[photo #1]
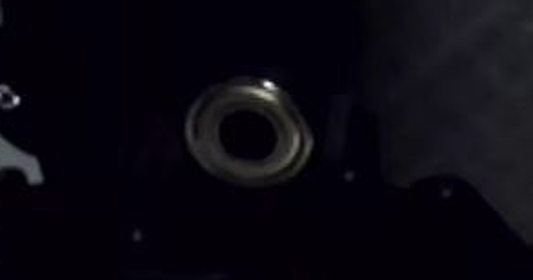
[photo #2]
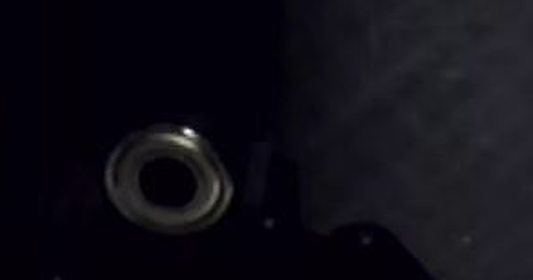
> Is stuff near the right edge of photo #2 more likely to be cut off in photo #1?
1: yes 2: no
1
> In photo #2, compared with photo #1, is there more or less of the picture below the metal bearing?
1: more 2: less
2
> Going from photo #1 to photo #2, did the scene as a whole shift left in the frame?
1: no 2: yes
2
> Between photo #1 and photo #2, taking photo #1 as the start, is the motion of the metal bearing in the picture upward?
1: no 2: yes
1
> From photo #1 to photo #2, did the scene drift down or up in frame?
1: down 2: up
1
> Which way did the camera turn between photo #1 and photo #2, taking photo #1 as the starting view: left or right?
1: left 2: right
2
